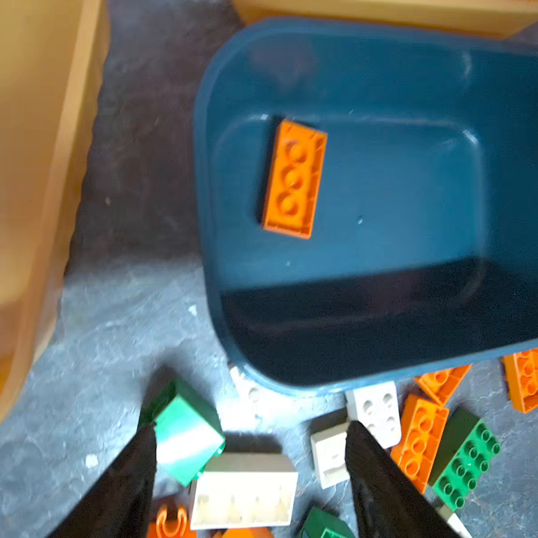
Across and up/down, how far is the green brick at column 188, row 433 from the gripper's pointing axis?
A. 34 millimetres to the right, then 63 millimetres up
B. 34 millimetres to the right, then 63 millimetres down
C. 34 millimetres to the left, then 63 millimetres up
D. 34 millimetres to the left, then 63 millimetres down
D
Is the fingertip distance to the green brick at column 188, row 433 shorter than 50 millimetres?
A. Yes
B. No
B
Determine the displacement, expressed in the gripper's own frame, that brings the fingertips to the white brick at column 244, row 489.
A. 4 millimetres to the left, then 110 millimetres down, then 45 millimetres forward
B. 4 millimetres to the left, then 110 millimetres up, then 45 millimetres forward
A
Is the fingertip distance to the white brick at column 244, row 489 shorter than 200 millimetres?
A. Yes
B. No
A
